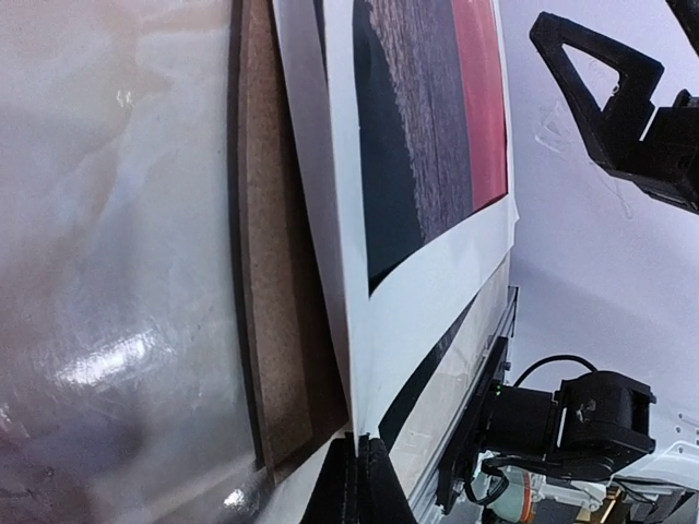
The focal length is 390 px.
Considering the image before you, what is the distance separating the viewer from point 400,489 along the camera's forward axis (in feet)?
0.22

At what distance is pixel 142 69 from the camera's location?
0.05 metres

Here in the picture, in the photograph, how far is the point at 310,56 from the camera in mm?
75

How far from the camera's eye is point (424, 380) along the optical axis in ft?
0.57

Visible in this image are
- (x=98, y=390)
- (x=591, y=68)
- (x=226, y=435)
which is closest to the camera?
(x=98, y=390)

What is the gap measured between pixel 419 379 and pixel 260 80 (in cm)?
14.0

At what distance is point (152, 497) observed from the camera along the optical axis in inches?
2.26

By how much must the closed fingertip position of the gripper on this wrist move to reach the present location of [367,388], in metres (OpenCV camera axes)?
(0.004, -0.013, 0.017)

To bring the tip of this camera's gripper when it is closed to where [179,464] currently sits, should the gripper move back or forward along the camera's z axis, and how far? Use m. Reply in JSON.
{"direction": "back", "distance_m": 0.031}

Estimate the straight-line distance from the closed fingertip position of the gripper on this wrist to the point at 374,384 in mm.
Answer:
27

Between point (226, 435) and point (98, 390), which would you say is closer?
point (98, 390)

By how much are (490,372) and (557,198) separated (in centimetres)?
23.9

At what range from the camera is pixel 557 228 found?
0.43 m

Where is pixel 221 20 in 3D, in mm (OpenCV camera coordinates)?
(-25, -47, 62)

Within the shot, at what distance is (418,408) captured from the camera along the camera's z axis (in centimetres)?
18.1

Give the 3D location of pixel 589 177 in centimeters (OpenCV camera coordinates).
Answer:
(28.5, -10.2, 39.3)

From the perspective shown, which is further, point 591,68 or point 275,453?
point 591,68

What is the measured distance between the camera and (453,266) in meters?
0.19

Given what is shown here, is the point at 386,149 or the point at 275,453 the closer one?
the point at 275,453

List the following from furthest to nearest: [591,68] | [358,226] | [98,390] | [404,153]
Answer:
1. [591,68]
2. [404,153]
3. [358,226]
4. [98,390]

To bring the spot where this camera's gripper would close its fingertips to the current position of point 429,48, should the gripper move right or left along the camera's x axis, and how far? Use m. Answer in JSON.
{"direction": "right", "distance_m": 0.031}

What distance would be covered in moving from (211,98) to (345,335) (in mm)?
63

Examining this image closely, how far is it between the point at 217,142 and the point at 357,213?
0.04 metres

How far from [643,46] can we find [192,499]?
1.760ft

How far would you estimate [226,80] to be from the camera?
0.217ft

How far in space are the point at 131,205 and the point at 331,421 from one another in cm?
7.8

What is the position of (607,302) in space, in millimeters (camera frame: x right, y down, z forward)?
(334, 52, 423)
